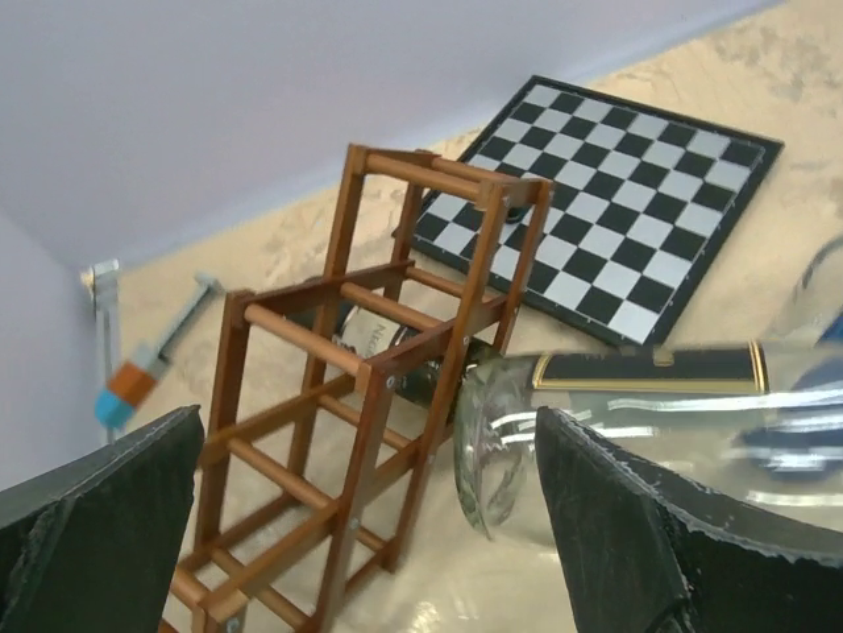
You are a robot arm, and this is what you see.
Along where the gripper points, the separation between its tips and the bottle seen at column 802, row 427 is 2.0 cm.
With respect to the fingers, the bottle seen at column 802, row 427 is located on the right.
